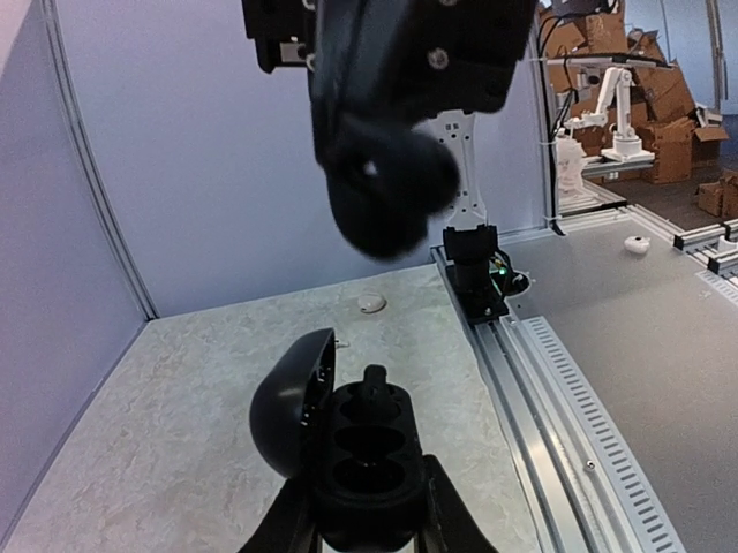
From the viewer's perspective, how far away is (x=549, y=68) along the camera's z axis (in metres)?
0.69

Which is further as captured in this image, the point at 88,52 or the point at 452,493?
the point at 88,52

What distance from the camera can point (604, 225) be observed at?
794 mm

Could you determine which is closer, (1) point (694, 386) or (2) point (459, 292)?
(1) point (694, 386)

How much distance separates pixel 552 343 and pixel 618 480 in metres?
0.24

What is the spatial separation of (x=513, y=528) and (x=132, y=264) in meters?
0.97

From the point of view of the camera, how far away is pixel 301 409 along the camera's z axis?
0.231ft

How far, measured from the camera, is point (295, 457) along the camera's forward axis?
0.07m

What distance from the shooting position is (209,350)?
69.6 cm

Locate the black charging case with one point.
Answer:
(367, 455)

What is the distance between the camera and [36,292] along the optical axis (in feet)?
1.85

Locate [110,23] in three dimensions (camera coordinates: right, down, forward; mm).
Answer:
(-569, -551, 624)

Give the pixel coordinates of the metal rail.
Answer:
[542,380]

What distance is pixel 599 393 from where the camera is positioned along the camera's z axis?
0.41 meters

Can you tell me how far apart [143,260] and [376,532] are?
3.262ft

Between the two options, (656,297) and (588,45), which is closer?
(656,297)

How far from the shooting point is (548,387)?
44.3 centimetres

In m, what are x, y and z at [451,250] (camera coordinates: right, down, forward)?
(0.136, -0.033, 0.613)

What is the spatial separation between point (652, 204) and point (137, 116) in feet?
11.25
